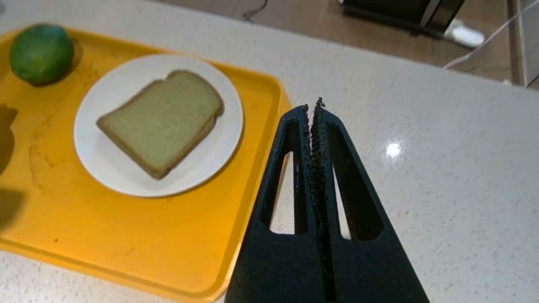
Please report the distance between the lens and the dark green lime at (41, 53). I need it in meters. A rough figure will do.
approximately 0.48m
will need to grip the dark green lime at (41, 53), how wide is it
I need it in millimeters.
approximately 81mm
